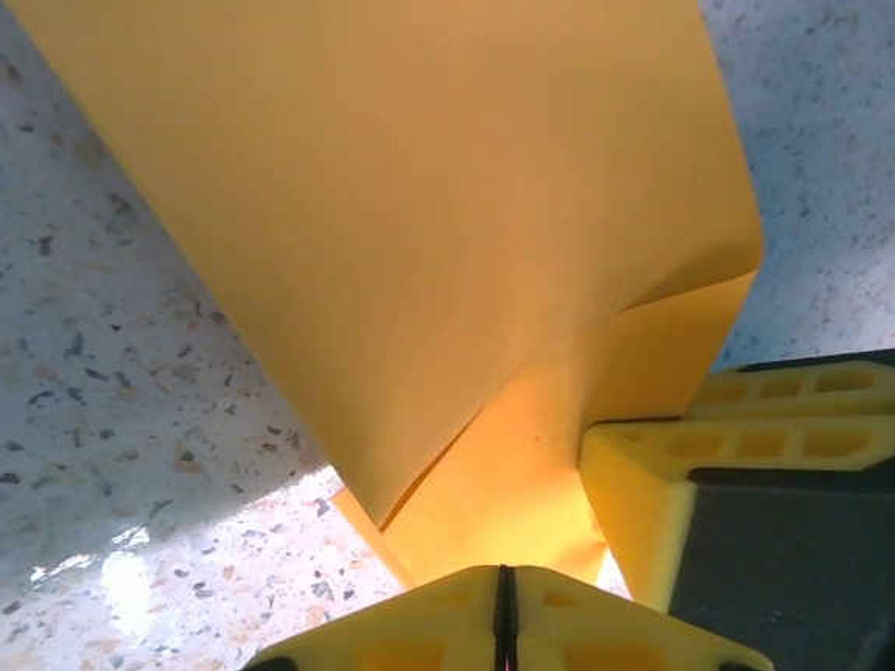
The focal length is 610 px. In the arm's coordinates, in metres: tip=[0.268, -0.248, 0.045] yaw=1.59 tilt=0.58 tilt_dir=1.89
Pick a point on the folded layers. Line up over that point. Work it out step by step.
Folded layers: at (436, 234)
Going straight down, the gripper lands at: (417, 500)
Gap right in the image ~ 0.006 m
Gap up in the image ~ 0.052 m
Image right, in the arm's axes = (cos(yaw), sin(yaw)) = (cos(1.59), sin(1.59)) = (-0.019, 1.000)
Image up, in the arm's axes = (-sin(yaw), cos(yaw)) = (-1.000, -0.019)
Move = gap right * image right + gap up * image up = 0.006 * (-0.019, 1.000) + 0.052 * (-1.000, -0.019) = (-0.052, 0.005) m
Goal = tip + move = (0.268, -0.248) + (-0.052, 0.005) = (0.216, -0.243) m
Length of the move = sqrt((-0.052)**2 + 0.005**2) = 0.052 m
Lined up to begin with (within 0.02 m)? 0.052 >= 0.02, so no
